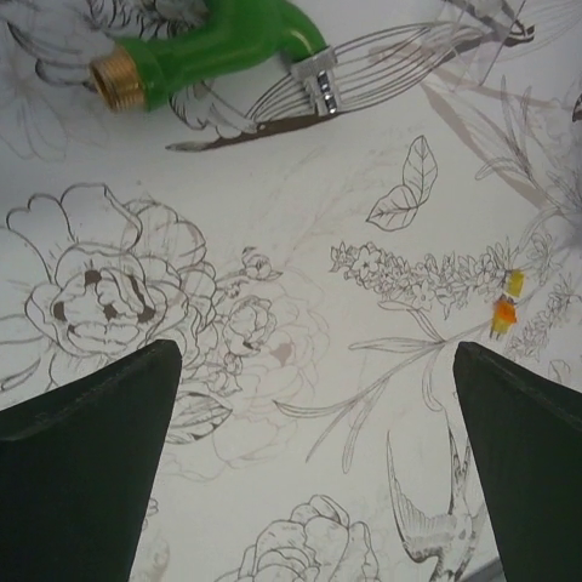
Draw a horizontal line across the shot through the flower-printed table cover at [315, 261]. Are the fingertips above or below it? below
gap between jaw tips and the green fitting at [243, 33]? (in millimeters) 139
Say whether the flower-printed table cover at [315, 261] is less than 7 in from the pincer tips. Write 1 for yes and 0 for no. 1
